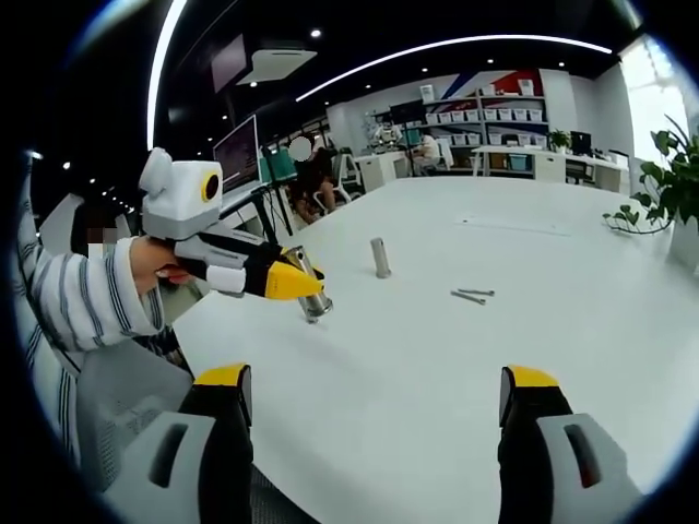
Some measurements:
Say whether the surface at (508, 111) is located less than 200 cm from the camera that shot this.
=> no
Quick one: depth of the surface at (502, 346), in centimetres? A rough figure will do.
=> 21 cm, roughly.
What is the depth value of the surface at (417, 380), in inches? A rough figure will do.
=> About 8 in.
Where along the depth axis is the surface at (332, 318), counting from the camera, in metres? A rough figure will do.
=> Depth: 0.32 m.
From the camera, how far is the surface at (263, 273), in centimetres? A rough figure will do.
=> It's about 17 cm away.
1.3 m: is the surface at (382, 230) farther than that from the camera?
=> no
